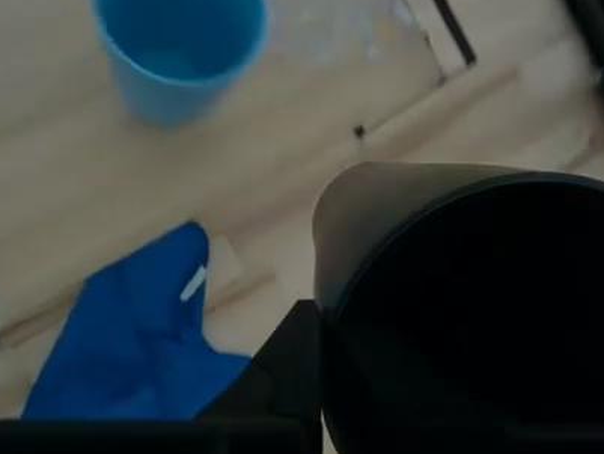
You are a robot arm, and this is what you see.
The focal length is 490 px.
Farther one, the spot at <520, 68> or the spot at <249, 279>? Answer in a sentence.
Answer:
It would be the spot at <520, 68>.
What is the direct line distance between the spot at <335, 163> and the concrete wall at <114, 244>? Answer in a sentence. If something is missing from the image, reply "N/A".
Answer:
N/A
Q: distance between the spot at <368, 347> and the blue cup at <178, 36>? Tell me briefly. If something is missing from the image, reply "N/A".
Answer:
approx 0.262 meters
